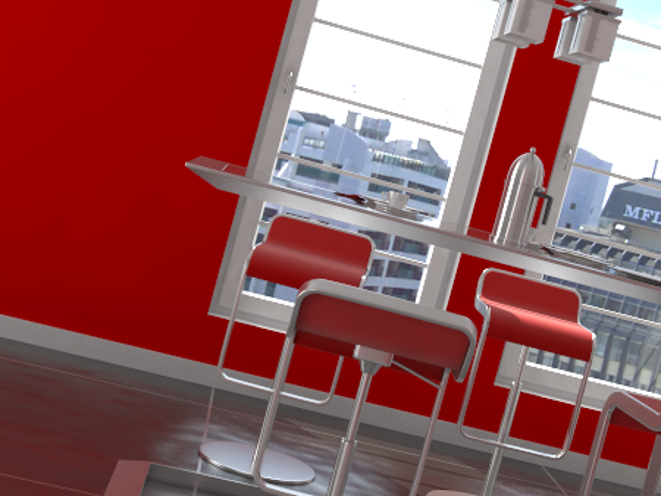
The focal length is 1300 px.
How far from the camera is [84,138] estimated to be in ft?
18.4

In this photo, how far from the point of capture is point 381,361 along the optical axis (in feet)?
9.79

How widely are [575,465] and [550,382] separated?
391mm

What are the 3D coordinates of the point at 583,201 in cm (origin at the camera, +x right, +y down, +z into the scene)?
(116, -21, 588)

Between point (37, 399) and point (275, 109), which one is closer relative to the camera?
point (37, 399)

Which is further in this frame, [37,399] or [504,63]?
[504,63]

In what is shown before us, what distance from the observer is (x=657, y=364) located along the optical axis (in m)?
5.97

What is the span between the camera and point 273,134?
577 centimetres

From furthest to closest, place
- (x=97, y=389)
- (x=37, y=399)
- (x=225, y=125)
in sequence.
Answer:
(x=225, y=125), (x=97, y=389), (x=37, y=399)

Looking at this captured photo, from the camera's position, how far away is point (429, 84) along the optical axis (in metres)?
5.80

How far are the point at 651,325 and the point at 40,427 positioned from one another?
9.48ft

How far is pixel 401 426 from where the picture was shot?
228 inches

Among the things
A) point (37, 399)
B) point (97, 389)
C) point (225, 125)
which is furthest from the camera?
point (225, 125)

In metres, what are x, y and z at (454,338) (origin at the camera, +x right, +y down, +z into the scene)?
(0.27, 0.20, 2.82)

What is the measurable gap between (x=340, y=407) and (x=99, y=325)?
109 centimetres

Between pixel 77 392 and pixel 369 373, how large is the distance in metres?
2.26

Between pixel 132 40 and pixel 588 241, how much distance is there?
2.21 metres

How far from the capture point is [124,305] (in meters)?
5.69

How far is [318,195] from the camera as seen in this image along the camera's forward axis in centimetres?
344

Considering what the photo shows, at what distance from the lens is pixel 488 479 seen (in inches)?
184

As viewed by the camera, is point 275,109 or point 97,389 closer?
point 97,389

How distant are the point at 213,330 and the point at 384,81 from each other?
133 centimetres

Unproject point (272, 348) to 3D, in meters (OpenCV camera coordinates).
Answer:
(-0.25, 0.44, 5.74)
